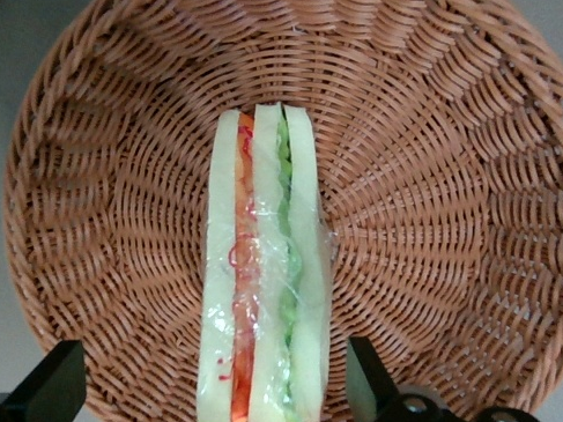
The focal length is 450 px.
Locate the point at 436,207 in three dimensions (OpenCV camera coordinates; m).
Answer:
(0.084, -0.002, 0.243)

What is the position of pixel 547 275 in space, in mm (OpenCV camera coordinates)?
(129, 31, 218)

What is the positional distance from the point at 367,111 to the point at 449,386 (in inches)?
6.26

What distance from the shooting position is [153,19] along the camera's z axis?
20.6cm

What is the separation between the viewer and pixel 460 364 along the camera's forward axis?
25.3cm

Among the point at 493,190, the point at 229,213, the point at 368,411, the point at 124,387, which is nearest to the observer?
the point at 368,411

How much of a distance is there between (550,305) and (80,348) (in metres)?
0.208

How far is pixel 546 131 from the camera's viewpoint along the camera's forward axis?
0.195m

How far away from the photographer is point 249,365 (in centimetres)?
16.4

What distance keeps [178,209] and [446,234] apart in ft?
0.494

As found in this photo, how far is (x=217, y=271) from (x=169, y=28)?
12.3 cm

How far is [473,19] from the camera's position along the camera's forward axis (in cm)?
18.5

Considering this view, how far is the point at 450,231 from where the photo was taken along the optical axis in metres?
0.247

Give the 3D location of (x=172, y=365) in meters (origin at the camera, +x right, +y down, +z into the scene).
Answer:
(-0.069, 0.098, 0.286)

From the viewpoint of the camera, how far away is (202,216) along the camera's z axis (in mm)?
255

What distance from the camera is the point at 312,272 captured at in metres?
0.183

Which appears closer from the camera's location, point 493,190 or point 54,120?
point 54,120

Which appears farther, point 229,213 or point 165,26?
point 165,26

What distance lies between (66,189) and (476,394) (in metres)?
0.246

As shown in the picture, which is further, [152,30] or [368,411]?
[152,30]

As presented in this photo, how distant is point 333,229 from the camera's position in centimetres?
25.1

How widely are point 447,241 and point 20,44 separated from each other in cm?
27.3

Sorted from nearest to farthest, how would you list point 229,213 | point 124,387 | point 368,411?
point 368,411 < point 229,213 < point 124,387
